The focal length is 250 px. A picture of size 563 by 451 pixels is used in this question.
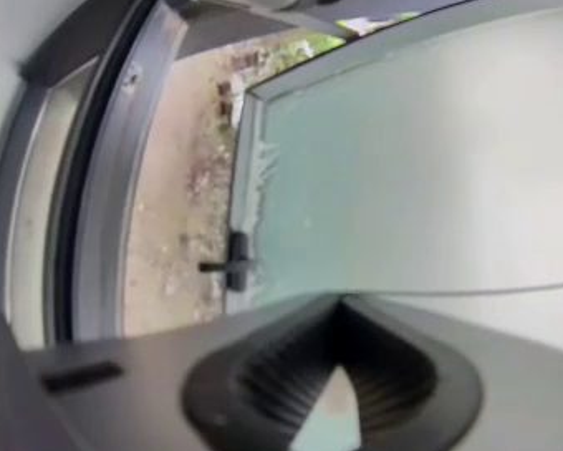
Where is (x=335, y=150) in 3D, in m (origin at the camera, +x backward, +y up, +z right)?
(-0.420, 0.133, 0.094)

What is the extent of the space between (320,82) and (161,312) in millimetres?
1486

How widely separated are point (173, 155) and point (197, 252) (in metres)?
0.63

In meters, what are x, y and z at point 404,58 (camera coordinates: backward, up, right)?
(-0.328, 0.283, 0.204)

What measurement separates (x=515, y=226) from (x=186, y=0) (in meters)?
0.61

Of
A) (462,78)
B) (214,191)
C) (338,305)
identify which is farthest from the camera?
(214,191)

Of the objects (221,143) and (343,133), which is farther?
(221,143)

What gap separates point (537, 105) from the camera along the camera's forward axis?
0.19 meters

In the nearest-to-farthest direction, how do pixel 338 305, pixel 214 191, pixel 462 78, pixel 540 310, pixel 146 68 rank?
pixel 338 305
pixel 540 310
pixel 462 78
pixel 146 68
pixel 214 191

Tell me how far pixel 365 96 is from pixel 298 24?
0.18 meters

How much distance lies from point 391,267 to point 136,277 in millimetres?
1383

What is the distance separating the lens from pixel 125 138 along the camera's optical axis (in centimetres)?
33.9

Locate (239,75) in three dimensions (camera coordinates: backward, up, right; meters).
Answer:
(-1.775, 1.164, -0.382)

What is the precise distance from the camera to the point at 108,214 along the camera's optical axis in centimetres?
33.7

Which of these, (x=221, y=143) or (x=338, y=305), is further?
(x=221, y=143)

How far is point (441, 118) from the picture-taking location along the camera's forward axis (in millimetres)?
288

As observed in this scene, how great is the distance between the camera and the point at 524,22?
18.1cm

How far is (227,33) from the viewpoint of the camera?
1.491ft

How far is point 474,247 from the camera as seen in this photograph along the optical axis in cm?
25.7

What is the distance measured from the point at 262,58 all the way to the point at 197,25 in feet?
5.46

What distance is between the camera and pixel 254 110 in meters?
0.56

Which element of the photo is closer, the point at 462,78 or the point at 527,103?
the point at 527,103

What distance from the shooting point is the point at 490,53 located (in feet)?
0.74
